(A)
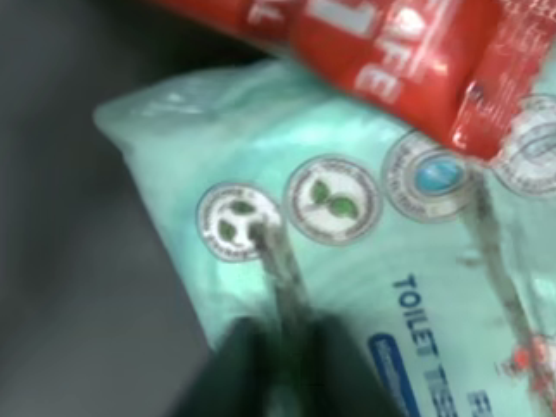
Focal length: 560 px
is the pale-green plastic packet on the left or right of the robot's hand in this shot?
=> right
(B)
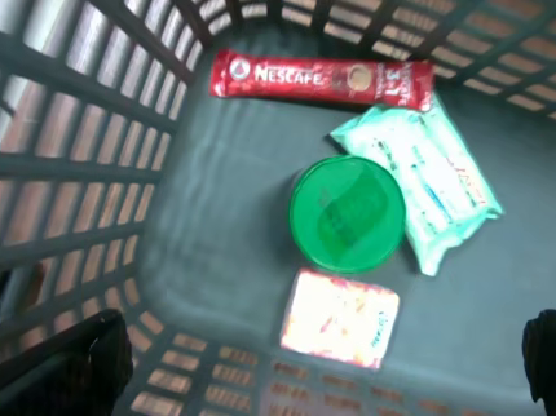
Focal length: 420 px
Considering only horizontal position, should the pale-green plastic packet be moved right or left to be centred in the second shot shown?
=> left
